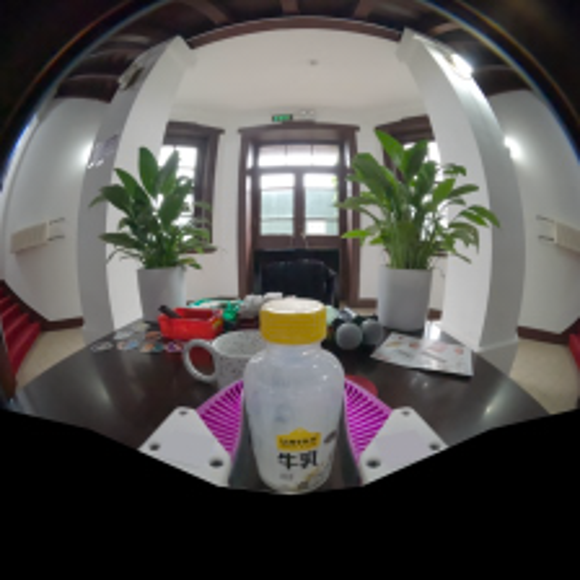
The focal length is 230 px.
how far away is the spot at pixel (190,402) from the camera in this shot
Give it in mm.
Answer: 262 mm
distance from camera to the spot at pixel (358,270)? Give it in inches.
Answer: 131.8 in
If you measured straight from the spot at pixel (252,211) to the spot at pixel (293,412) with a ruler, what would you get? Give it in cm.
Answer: 375.7 cm
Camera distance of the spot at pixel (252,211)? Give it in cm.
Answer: 354.7 cm
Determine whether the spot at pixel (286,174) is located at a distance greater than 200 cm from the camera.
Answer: yes
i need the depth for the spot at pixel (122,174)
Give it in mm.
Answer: 505 mm
